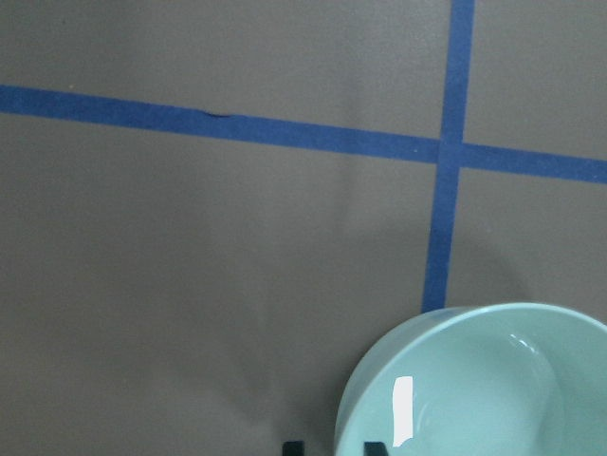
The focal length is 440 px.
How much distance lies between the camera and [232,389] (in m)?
0.17

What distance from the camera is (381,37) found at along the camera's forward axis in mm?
174

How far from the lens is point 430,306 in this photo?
0.594 ft

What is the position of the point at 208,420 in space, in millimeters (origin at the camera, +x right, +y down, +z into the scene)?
(-37, 75, 173)

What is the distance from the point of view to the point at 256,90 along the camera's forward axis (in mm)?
169

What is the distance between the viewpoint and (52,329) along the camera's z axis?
0.17m

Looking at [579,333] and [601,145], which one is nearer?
[579,333]

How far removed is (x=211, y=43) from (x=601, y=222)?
17.8 centimetres

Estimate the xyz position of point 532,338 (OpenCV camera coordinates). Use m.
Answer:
(0.091, 0.043, 0.176)

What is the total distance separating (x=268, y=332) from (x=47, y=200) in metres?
0.10

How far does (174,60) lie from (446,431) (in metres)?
0.18

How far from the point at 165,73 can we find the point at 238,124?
0.03m

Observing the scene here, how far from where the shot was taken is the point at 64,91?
16.2cm

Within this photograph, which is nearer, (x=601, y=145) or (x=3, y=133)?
(x=3, y=133)

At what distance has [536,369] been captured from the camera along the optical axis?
180mm

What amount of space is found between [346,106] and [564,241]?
0.11 metres

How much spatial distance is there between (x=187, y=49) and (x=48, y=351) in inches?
4.92

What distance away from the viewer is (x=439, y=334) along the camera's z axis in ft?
0.58

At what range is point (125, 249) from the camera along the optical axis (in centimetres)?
16.7

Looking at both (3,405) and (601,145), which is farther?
(601,145)

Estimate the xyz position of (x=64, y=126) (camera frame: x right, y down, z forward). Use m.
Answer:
(-0.088, -0.038, 0.162)
